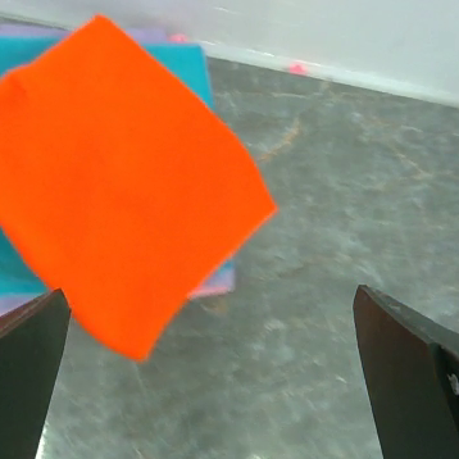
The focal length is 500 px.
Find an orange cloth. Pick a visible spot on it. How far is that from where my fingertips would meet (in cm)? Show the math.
Where the fingertips would meet: pixel (209, 301), depth ≈ 14.9 cm
Orange cloth: pixel (121, 187), depth ≈ 37.4 cm
Forward = object depth - fingertip depth = 37.4 - 14.9 = 22.5 cm
Right of the fingertips ≈ -6.8 cm
Down from the fingertips ≈ -5.6 cm
Total distance = √(forward² + right² + down²) = √(22.5² + (-6.8)² + (-5.6)²) = 24.2 cm
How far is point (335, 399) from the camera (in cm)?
46.3
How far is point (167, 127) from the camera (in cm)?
40.2
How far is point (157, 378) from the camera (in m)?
0.428
